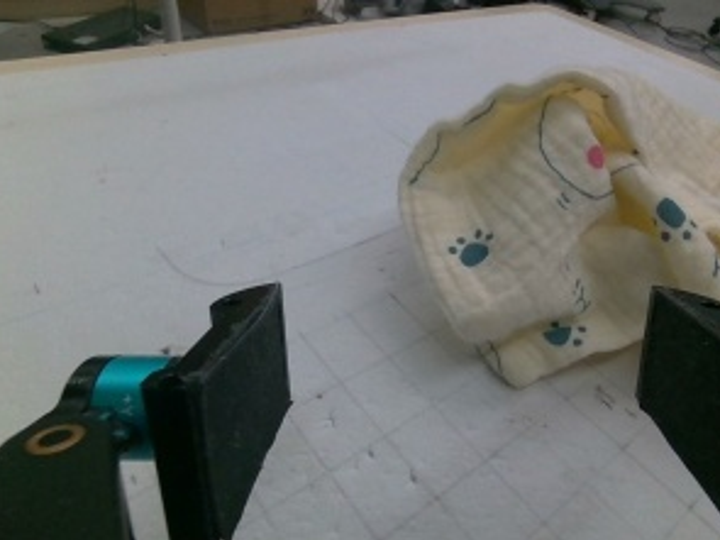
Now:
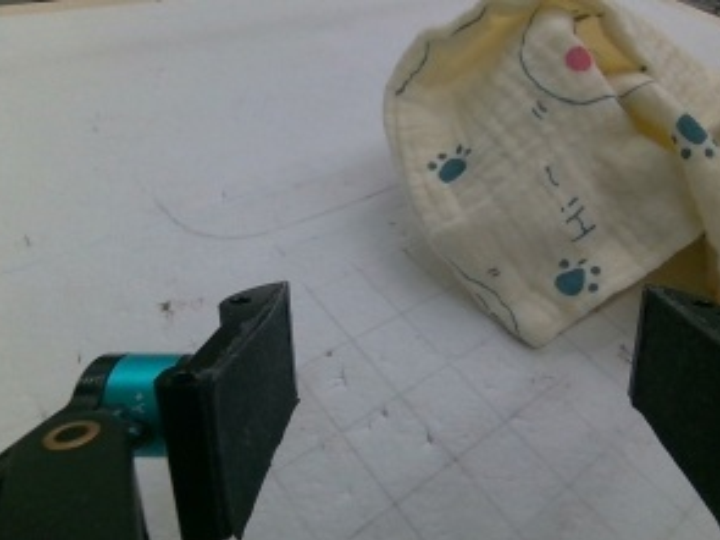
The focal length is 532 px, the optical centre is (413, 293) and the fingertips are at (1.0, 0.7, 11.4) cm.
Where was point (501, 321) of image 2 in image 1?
[486, 360]
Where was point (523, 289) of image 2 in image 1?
[511, 334]
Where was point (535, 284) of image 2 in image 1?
[524, 331]
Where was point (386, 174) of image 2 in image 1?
[377, 224]
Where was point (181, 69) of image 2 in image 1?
[185, 122]
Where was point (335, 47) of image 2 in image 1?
[334, 101]
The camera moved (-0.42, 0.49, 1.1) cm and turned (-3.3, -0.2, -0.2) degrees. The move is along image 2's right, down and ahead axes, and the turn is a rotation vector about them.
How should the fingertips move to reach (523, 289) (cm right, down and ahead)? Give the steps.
Match in image 1: (511, 334)
Lens distortion: small
With the camera's turn undone = (511, 334) rotated by (3.3, 0.2, 0.2) degrees = (513, 304)
Shift in y = 304 - 289 = 15 px
Pixels from centre = 304 - 293 = 11 px
Depth = (focal length × move down - pixels from centre × move ahead) / shift = (532 × 0.49 - 11 × 1.1) / 15 = (260.68 - 12.1) / 15 = 248.58 / 15 = 16.6 cm
Right of the camera = (x - centre x) × depth / focal length = (523 - 413) × 16.6 / 532 = 3.4 cm
Down from the camera = (y - centre y) × depth / focal length = (289 - 293) × 16.6 / 532 = -0.1 cm
From the fingertips = (right, down, depth) - fingertips = (3.4, -0.1, 16.6) - (1.0, 0.7, 11.4) = (2.4, -0.8, 5.2) cm
Is that point where the fingertips would close? no
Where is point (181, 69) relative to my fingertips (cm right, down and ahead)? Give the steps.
Match in image 1: (185, 122)
Lens distortion: small
With the camera's turn undone = (185, 122) rotated by (3.3, 0.2, 0.2) degrees = (183, 87)
Shift in y = 87 - 69 = 18 px
Pixels from centre = 87 - 293 = -206 px
Depth = (focal length × move down - pixels from centre × move ahead) / shift = (532 × 0.49 - (-206) × 1.1) / 18 = (260.68 - (-226.6)) / 18 = 487.28 / 18 = 27.1 cm
Right of the camera = (x - centre x) × depth / focal length = (181 - 413) × 27.1 / 532 = -11.8 cm
Down from the camera = (y - centre y) × depth / focal length = (69 - 293) × 27.1 / 532 = -11.4 cm
From the fingertips = (right, down, depth) - fingertips = (-11.8, -11.4, 27.1) - (1.0, 0.7, 11.4) = (-12.8, -12.1, 15.7) cm
Is that point where the fingertips would close? no
